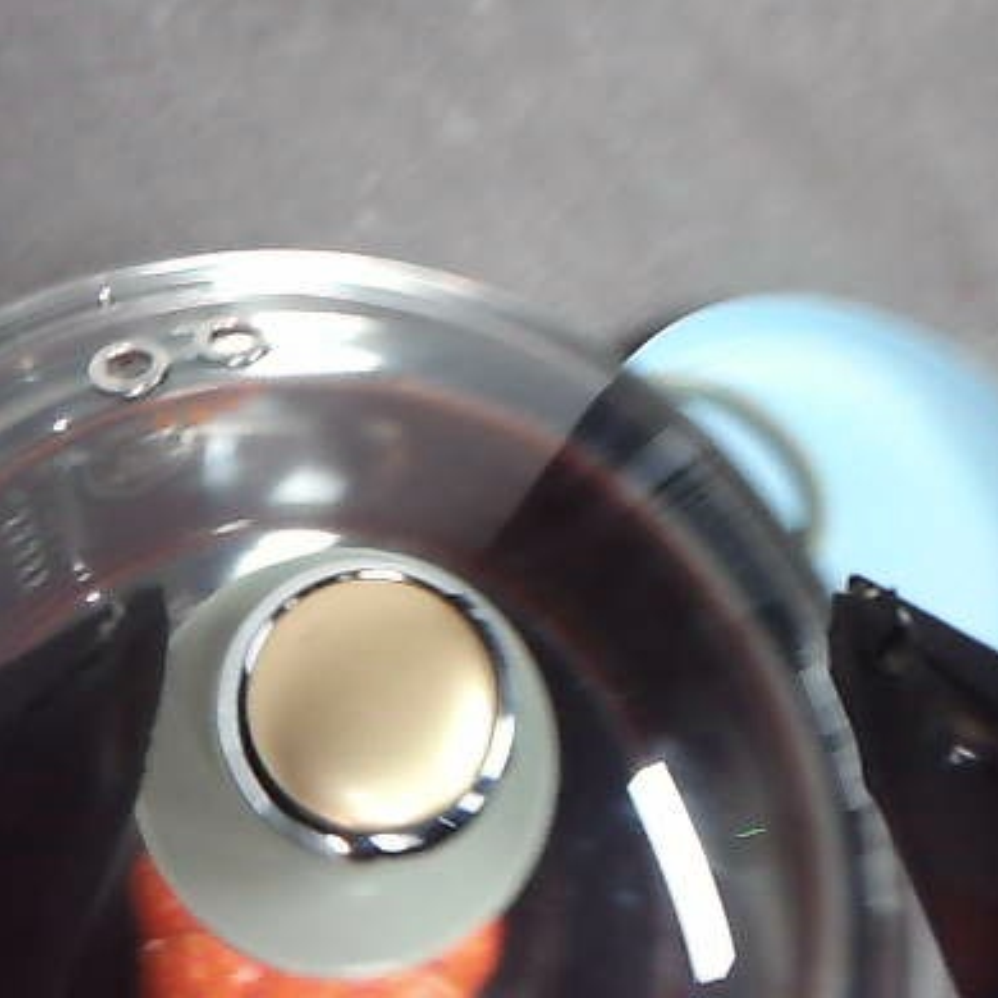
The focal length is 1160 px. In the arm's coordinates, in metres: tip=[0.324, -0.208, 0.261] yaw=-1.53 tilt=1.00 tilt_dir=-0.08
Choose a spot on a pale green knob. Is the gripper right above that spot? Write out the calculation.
Pale green knob: at (359, 753)
Where the gripper would land: (438, 774)
Error right in the picture ≈ -0.012 m
Error up in the picture ≈ 0.001 m
Picture right, in the arm's axes = (cos(yaw), sin(yaw)) = (cos(-1.53), sin(-1.53)) = (0.041, -0.999)
Picture up, in the arm's axes = (-sin(yaw), cos(yaw)) = (0.999, 0.041)
Move = error right × picture right + error up × picture up = -0.012 × (0.041, -0.999) + 0.001 × (0.999, 0.041) = (0.001, 0.012) m
New position = tip + move = (0.324, -0.208) + (0.001, 0.012) = (0.325, -0.196) m
Length of the move = √(0.001² + 0.012²) = 0.012 m
Lined up (within 0.02 m)? 0.012 < 0.02, so yes
